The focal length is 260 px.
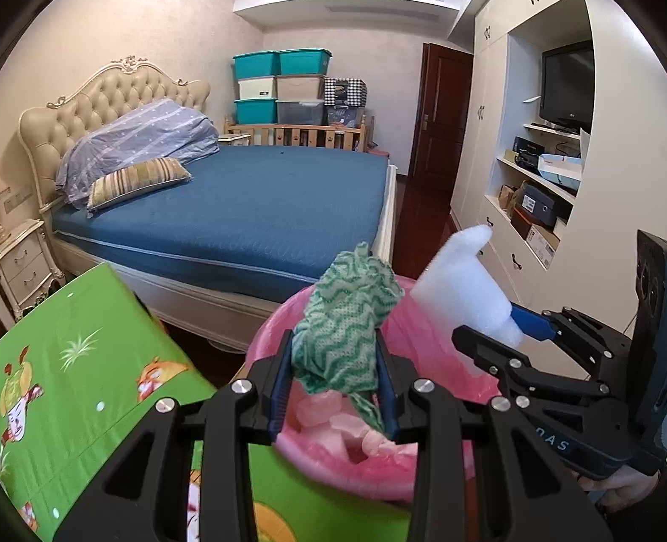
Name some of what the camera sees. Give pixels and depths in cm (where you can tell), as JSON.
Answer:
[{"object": "green cartoon-printed mat", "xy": [78, 355]}, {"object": "crumpled green wave-patterned cloth", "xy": [349, 317], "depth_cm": 10.4}]

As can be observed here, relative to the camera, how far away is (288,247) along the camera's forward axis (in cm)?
63.5

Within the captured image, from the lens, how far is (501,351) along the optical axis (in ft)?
0.388

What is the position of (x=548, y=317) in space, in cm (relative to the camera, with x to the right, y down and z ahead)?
(15.2, 3.3, 13.6)

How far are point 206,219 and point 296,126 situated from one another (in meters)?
2.405

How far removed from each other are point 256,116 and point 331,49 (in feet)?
4.997

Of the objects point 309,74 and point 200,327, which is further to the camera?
point 309,74

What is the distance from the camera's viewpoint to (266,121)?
106.80 inches

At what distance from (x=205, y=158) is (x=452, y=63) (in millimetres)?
3177

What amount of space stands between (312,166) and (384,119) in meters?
2.520

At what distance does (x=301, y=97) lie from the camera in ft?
8.106

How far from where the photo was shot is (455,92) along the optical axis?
2.527m

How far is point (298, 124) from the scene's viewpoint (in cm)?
263.3

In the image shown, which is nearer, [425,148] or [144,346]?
[144,346]

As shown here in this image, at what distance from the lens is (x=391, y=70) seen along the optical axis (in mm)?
2705

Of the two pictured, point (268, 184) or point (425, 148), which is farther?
point (425, 148)

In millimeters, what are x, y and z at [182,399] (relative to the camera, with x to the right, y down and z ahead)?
(-128, 108, 174)

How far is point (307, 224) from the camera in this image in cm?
74.5
